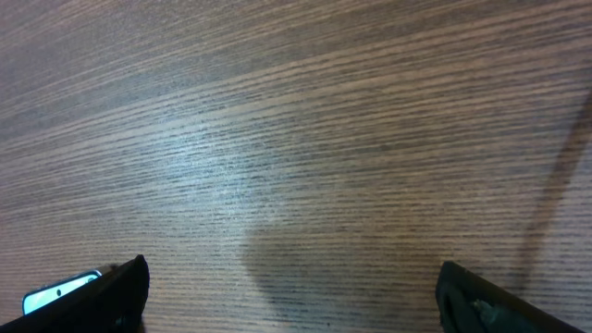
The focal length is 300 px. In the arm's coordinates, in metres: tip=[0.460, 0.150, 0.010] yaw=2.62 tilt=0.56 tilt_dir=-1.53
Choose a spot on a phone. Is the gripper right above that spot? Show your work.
Phone: pixel (42, 296)
Where the gripper would land: (311, 258)
Error right in the image ≈ -0.146 m
Error up in the image ≈ -0.033 m
Image right, in the arm's axes = (cos(yaw), sin(yaw)) = (cos(2.62), sin(2.62)) = (-0.867, 0.498)
Image up, in the arm's axes = (-sin(yaw), cos(yaw)) = (-0.498, -0.867)
Move = error right × image right + error up × image up = -0.146 × (-0.867, 0.498) + (-0.033) × (-0.498, -0.867) = (0.143, -0.044) m
Goal = tip + move = (0.460, 0.150) + (0.143, -0.044) = (0.603, 0.106) m
Distance to move = √(0.143² + (-0.044)²) = 0.150 m
Lined up (within 0.02 m)? 0.150 ≥ 0.02, so no
